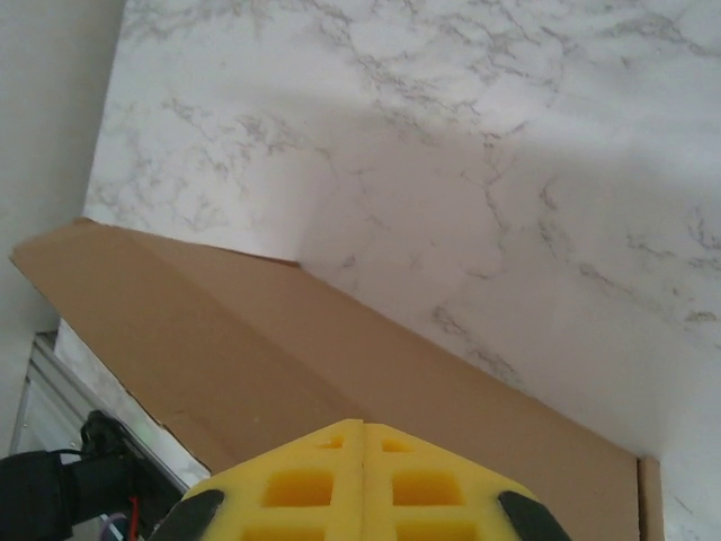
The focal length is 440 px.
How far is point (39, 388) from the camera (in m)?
0.655
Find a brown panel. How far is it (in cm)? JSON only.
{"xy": [281, 371], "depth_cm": 16.9}
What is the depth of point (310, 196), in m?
0.379
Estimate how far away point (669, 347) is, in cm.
23.2
